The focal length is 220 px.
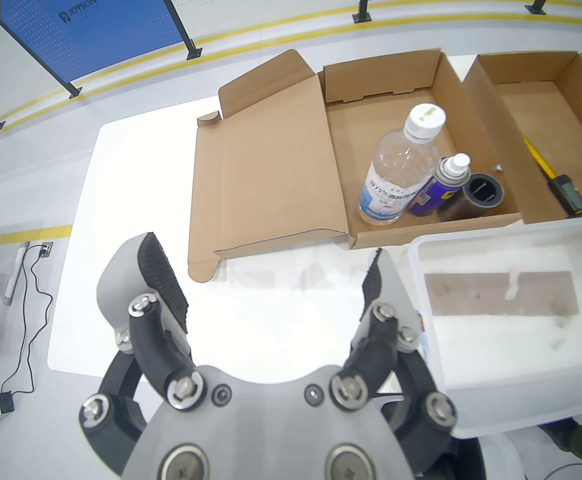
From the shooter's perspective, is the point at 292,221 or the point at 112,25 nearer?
the point at 292,221

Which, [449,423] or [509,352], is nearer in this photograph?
[449,423]

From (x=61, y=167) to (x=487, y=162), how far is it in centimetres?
257.4

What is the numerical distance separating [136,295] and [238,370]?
294 mm

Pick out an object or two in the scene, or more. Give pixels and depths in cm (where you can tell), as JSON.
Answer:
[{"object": "clear bottle", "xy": [400, 173]}, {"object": "clear plastic bin", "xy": [478, 235]}, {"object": "black cylinder", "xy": [477, 197], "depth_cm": 27.6}, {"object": "purple spray can", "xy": [439, 192], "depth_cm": 26.7}, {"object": "white table", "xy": [137, 146], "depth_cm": 49.9}]

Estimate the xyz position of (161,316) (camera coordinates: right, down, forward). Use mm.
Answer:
(-45, 29, 85)

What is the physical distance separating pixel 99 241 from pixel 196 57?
7.230 feet

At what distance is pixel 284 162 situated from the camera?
358mm

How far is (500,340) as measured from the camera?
0.270 m

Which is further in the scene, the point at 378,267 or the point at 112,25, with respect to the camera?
the point at 112,25

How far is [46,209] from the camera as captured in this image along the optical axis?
5.177 ft

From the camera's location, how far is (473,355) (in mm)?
273

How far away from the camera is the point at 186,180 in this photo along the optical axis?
1.448 feet

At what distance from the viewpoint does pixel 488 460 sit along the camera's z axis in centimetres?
29.7

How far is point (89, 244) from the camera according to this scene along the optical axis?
44.8cm

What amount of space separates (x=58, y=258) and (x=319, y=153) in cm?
187.4

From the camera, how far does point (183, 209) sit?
0.423m

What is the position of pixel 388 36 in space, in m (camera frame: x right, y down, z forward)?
(0.843, -1.542, 1.511)
